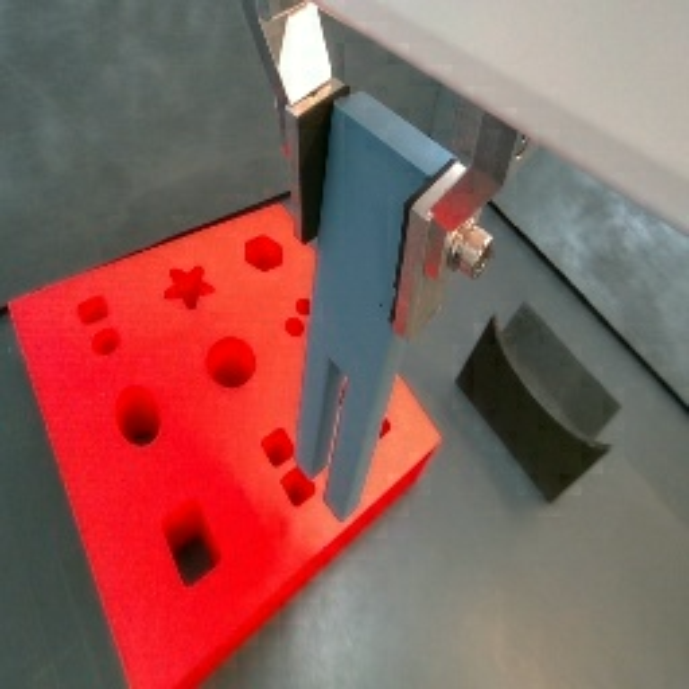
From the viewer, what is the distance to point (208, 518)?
254 millimetres

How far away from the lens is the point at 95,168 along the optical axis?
37.2cm

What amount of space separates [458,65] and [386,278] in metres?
0.06

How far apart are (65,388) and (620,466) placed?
1.581 ft

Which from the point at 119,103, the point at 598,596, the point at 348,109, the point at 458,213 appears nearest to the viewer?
the point at 458,213

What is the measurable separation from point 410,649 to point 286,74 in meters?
0.28

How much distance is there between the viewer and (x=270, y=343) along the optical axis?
327 mm

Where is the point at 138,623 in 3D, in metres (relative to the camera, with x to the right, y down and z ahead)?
(-0.104, 0.109, 0.220)

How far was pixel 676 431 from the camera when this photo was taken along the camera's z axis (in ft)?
1.48

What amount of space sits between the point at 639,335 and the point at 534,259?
13.6 cm

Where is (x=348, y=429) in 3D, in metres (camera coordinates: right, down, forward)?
(0.005, 0.026, 0.180)

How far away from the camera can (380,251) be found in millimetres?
131

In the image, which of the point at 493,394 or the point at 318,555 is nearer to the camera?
the point at 318,555

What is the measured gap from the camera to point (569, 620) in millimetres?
325

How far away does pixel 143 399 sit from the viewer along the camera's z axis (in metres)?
0.29

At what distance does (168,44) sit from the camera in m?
0.40

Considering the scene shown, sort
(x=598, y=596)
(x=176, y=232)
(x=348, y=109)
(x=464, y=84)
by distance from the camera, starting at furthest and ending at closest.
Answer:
(x=176, y=232)
(x=598, y=596)
(x=348, y=109)
(x=464, y=84)

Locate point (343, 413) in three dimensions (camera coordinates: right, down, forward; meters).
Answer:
(0.003, 0.021, 0.178)

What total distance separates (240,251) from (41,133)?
0.18 m

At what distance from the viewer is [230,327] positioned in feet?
1.07

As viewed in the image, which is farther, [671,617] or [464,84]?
[671,617]

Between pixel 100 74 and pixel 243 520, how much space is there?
12.58 inches

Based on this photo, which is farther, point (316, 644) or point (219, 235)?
point (219, 235)
